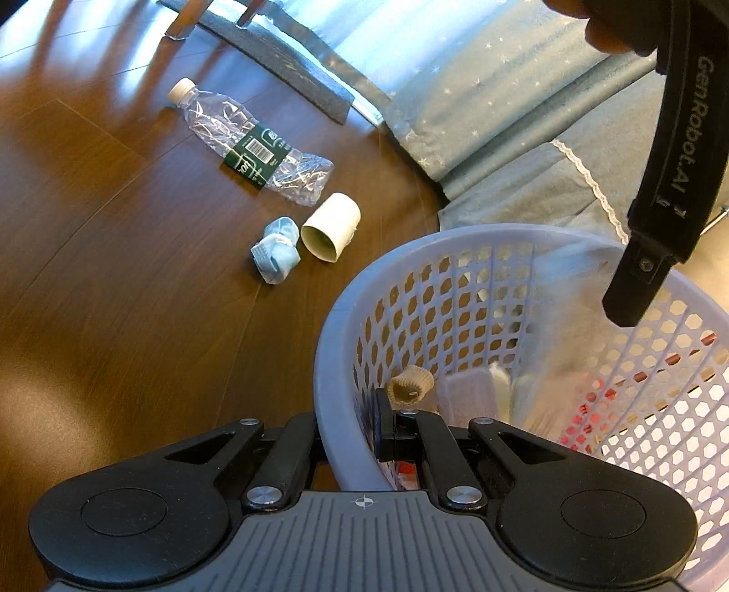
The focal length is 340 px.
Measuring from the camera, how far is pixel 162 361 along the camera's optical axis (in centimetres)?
15.0

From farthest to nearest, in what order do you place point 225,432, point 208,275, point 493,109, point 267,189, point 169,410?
point 493,109 > point 267,189 > point 208,275 > point 169,410 > point 225,432

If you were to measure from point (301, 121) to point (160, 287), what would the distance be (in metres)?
0.52

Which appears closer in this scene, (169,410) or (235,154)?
(169,410)

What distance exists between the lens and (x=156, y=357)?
148mm

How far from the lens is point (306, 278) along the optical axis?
302mm

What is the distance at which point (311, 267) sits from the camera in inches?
12.43

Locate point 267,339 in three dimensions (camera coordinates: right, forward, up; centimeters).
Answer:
(-7.8, 22.7, -5.3)

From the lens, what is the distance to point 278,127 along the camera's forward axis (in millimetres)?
434

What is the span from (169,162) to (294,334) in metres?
0.24

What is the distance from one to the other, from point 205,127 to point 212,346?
0.30 metres

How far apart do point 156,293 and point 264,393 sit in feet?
0.40

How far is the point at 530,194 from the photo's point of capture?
620mm

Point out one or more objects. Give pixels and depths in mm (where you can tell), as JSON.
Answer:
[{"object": "crumpled light-blue wad", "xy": [276, 255], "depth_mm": 236}, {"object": "grey mat", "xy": [283, 68]}, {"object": "crushed clear bottle", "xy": [255, 146]}, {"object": "paper cup", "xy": [331, 228], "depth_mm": 304}]

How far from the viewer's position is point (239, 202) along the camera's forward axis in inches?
11.00

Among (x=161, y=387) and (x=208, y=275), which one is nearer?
(x=161, y=387)

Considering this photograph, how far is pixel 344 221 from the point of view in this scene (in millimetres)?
319

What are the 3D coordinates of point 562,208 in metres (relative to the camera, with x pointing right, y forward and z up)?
(0.608, 0.569, 0.212)
